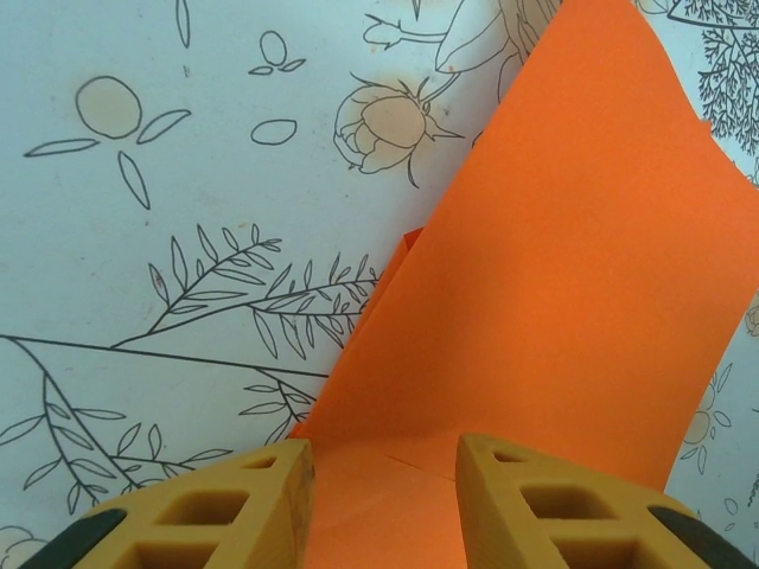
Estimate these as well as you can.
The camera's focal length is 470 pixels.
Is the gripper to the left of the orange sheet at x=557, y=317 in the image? yes
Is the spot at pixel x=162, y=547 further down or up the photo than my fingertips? down
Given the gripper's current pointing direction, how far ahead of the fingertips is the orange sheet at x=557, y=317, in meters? approx. 0.027 meters
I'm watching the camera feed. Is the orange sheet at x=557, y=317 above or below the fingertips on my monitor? above
